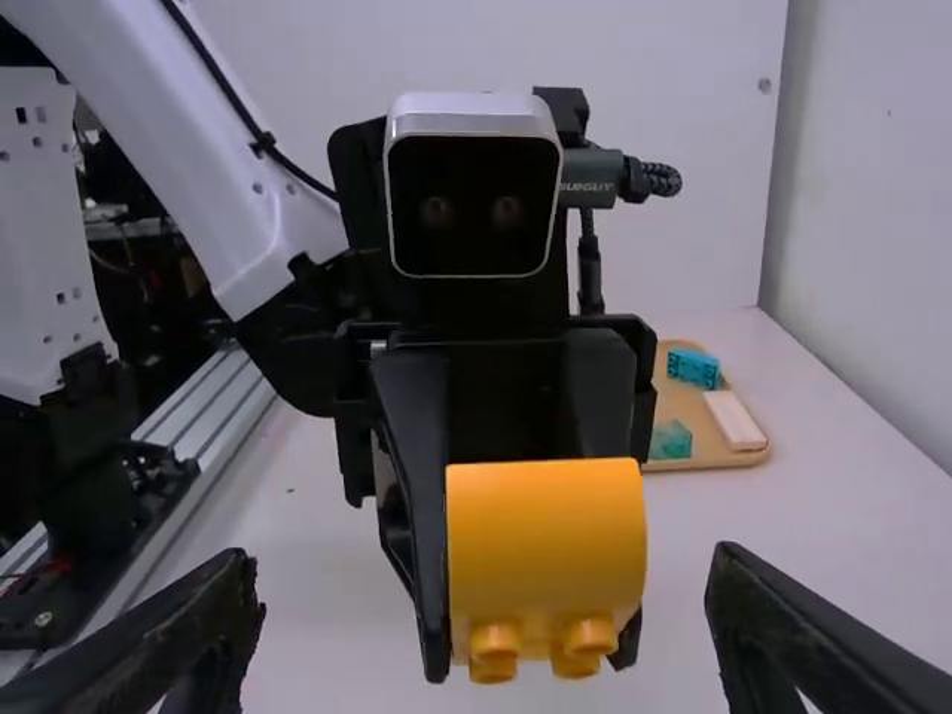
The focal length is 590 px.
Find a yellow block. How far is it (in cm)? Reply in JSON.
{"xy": [546, 536], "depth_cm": 8.8}
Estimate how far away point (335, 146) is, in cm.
23.3
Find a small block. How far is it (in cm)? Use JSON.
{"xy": [738, 427], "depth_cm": 56.0}
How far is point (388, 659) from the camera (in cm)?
38.8
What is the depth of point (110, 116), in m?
0.257
